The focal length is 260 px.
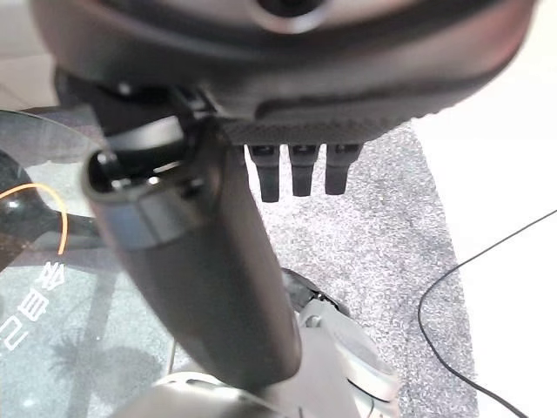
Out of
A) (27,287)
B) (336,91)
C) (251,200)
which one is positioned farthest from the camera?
(27,287)

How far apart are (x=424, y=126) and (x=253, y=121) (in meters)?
0.713

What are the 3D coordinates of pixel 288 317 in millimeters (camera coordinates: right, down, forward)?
(5, 36, 94)

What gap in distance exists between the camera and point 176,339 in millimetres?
77

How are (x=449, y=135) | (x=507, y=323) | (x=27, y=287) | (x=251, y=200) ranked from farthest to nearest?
(x=449, y=135)
(x=507, y=323)
(x=27, y=287)
(x=251, y=200)

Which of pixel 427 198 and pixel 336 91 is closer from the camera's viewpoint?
pixel 336 91

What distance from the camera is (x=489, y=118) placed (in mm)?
635

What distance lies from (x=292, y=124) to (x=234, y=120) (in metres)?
0.014

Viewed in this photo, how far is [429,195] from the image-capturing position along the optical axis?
592mm

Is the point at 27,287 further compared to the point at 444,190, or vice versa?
the point at 444,190

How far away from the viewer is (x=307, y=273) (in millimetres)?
566

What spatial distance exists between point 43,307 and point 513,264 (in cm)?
76.9

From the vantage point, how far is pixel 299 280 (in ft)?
1.780

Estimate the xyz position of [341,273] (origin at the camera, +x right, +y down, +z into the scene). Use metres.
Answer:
(0.141, 0.123, 0.561)

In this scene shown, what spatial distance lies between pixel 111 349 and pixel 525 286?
712mm

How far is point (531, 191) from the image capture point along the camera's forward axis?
22.73 inches

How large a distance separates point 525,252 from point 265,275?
70.2 centimetres

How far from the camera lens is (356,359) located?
0.626 ft

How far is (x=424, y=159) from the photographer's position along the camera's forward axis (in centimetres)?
61.6

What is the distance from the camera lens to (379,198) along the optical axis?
0.598 meters

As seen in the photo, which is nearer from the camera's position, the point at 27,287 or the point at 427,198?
the point at 27,287

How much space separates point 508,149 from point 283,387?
772 millimetres

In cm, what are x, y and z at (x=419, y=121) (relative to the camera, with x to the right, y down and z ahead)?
(35.3, -23.2, 64.5)
